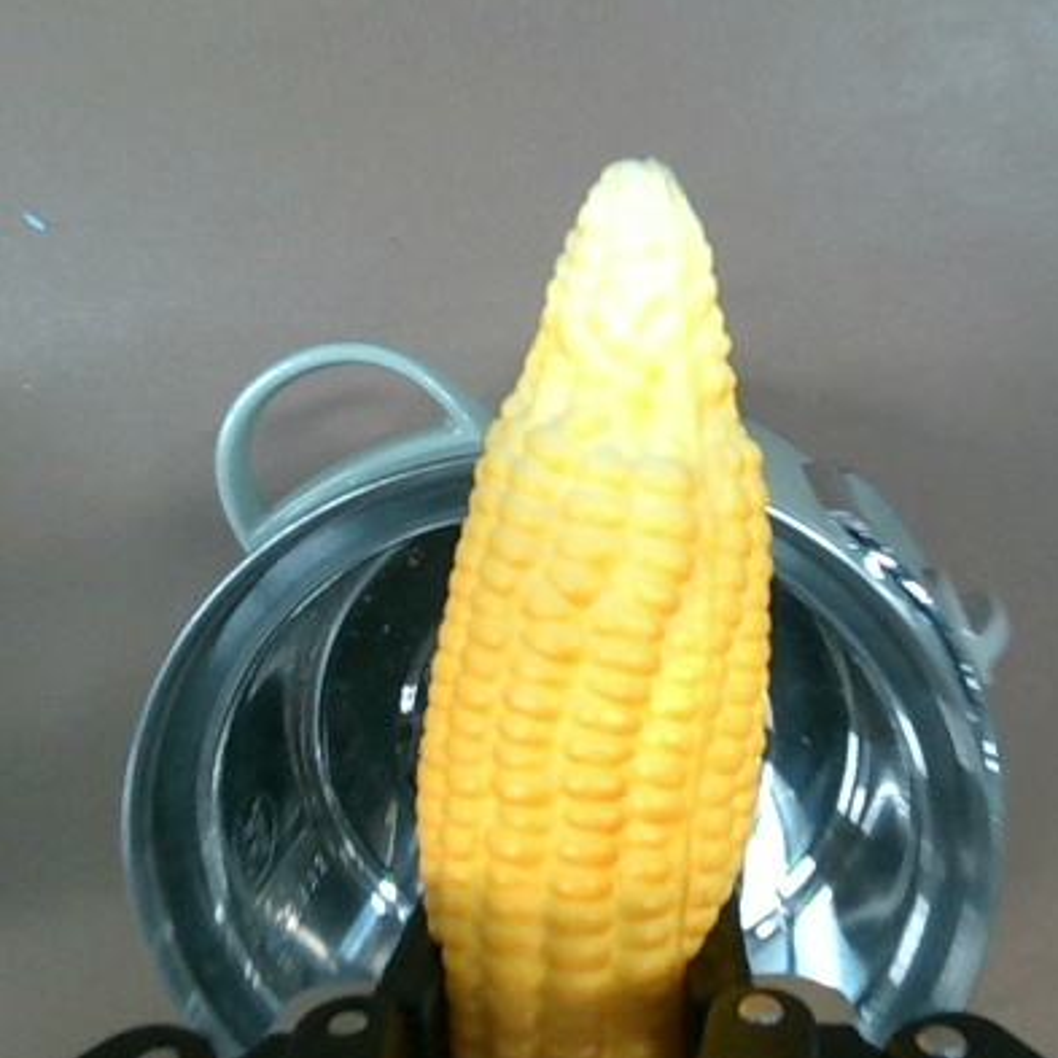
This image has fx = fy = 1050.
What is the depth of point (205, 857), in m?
0.304
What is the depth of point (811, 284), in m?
0.368
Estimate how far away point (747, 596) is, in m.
0.138
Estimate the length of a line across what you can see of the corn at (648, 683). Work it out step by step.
Actual size ≈ 4.5 cm
Opposite edges: (434, 662), (766, 695)
Apparent size = √((766 − 434)² + (695 − 662)²) = 334 px
